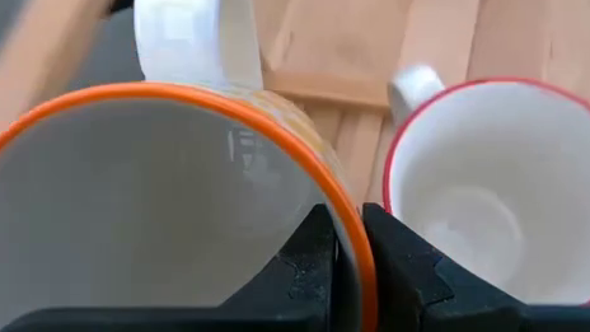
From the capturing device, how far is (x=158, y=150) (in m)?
0.124

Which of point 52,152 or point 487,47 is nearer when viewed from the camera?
point 52,152

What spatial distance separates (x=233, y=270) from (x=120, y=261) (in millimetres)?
36

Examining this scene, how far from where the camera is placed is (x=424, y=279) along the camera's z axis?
6.7cm

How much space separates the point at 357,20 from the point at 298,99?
0.267ft

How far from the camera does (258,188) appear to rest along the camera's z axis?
13.8 cm

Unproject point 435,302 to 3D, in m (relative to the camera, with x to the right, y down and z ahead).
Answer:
(0.021, 0.020, 0.060)

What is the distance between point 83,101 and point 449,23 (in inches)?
10.46

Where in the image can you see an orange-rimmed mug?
[136,210]

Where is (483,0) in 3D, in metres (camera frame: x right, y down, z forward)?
(0.136, -0.119, 0.285)

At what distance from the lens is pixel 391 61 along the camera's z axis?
28.4cm

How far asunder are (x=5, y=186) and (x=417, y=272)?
0.301ft

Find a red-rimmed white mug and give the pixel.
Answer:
(518, 192)

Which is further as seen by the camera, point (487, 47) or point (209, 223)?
point (487, 47)

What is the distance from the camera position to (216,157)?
132mm

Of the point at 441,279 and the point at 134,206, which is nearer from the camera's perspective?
the point at 441,279

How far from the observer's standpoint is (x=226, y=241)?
0.142 meters

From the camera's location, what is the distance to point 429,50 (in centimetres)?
28.1

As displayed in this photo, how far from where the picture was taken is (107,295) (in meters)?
0.122
